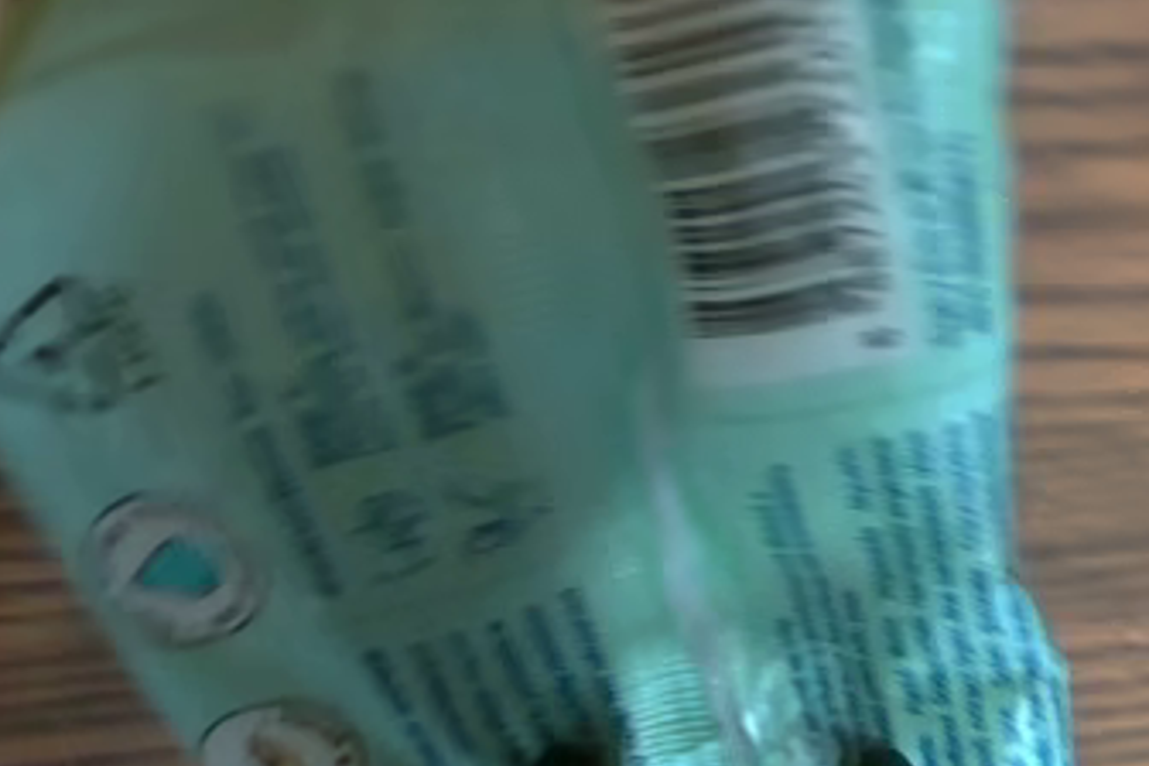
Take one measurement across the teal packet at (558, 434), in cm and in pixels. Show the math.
True size ≈ 8.7 cm
Edge pixels: (21, 498), (1006, 381)
Size in pixels = √((1006 − 21)² + (498 − 381)²) = 992 px
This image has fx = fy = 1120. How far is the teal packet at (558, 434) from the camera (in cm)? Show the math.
Distance from the camera = focal length × true size / size in pixels = 1120 × 8.7 / 992 = 9.8 cm
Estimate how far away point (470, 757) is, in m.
0.102
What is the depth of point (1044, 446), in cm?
11.2
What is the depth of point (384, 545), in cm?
9.6
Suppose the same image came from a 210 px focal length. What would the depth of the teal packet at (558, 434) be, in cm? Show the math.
Distance from the camera = focal length × true size / size in pixels = 210 × 8.7 / 992 = 1.8 cm
